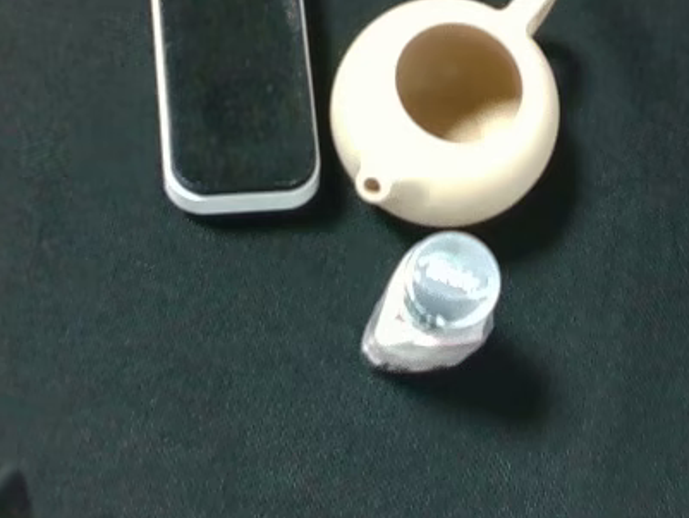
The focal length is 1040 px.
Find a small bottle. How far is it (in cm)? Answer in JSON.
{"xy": [437, 298], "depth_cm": 33.6}
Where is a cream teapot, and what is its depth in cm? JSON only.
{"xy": [449, 109], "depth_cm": 40.4}
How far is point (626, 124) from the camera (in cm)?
45.8
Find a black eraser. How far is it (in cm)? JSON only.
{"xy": [232, 52], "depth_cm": 40.6}
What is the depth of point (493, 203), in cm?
39.2
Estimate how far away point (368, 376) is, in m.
0.408
